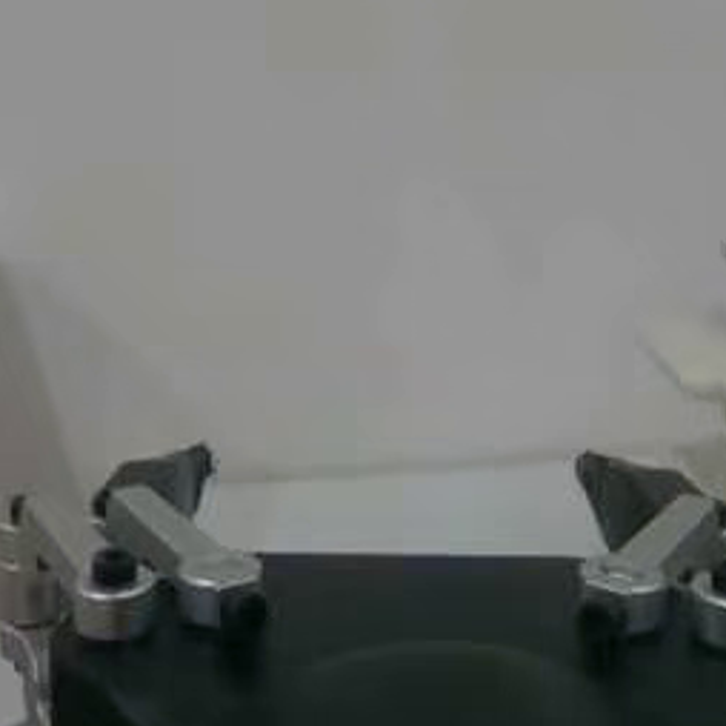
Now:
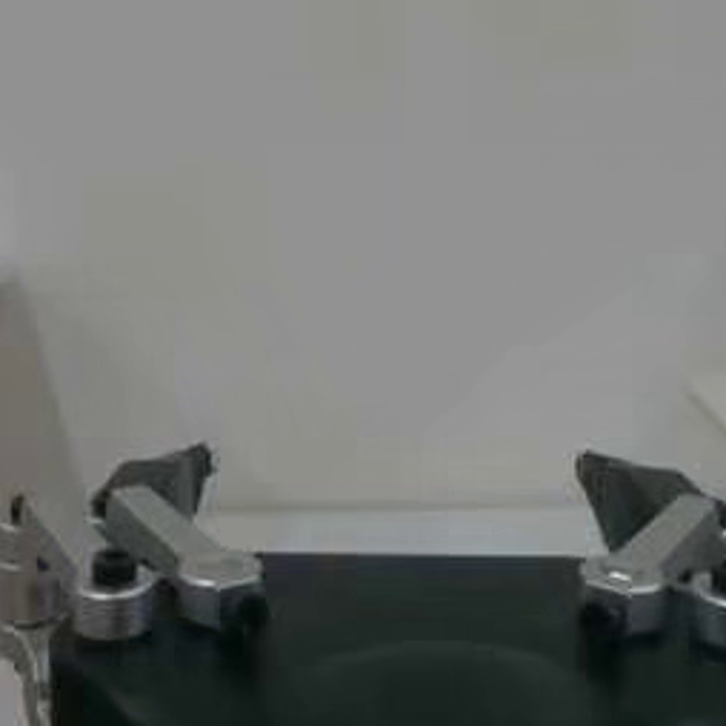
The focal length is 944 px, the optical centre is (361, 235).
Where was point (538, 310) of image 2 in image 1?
[514, 275]
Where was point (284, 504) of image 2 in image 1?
[273, 475]
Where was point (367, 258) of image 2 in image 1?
[344, 231]
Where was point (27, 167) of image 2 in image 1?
[5, 155]
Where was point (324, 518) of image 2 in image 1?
[312, 487]
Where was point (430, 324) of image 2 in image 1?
[408, 293]
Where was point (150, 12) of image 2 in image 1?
out of view
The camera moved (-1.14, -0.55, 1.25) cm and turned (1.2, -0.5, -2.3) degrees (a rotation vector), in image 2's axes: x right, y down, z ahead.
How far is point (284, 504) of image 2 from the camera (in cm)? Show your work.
In image 1: (273, 475)
Lens distortion: small
Corrected for the turn = (273, 475) rotated by (-1.2, 0.5, 2.3) degrees = (271, 492)
Shift in x = 271 − 284 = -13 px
Pixels from centre = 271 − 361 = -90 px
Depth = (focal length × move right − pixels from centre × move ahead) ÷ shift = (944 × (-1.14) − (-90) × 1.25) ÷ (-13) = (-1076.16 − (-112.5)) ÷ (-13) = -963.66 ÷ (-13) = 74.1 cm
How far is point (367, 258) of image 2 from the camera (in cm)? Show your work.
In image 1: (344, 231)
Lens distortion: small
Corrected for the turn = (344, 231) rotated by (-1.2, 0.5, 2.3) degrees = (352, 250)
Shift in x = 352 − 367 = -15 px
Pixels from centre = 352 − 361 = -9 px
Depth = (focal length × move right − pixels from centre × move ahead) ÷ shift = (944 × (-1.14) − (-9) × 1.25) ÷ (-15) = (-1076.16 − (-11.25)) ÷ (-15) = -1064.91 ÷ (-15) = 71.0 cm
